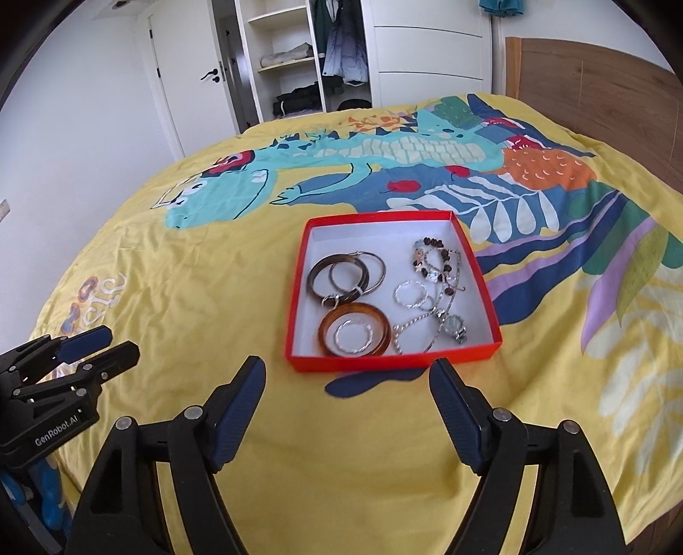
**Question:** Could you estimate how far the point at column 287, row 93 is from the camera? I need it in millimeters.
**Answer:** 1330 mm

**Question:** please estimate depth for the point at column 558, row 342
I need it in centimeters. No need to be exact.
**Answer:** 21 cm

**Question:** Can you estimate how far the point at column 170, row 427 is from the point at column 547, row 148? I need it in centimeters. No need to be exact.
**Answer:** 78 cm

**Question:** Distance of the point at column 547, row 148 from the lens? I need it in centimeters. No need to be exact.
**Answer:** 44 cm

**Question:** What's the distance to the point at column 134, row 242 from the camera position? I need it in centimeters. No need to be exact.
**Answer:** 49 cm

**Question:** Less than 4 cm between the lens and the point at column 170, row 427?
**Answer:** no

